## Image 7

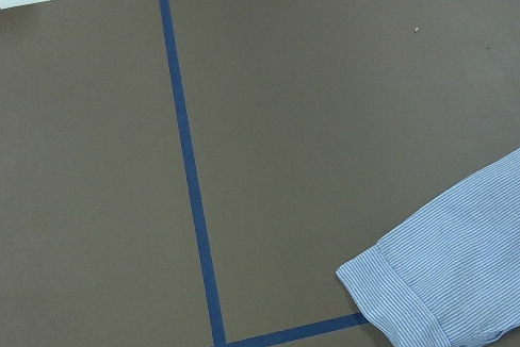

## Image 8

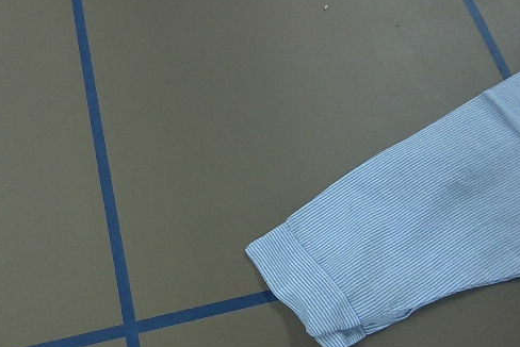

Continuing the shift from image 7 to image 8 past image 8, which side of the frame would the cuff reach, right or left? left
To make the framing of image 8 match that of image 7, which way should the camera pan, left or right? left
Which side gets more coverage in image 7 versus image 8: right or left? left
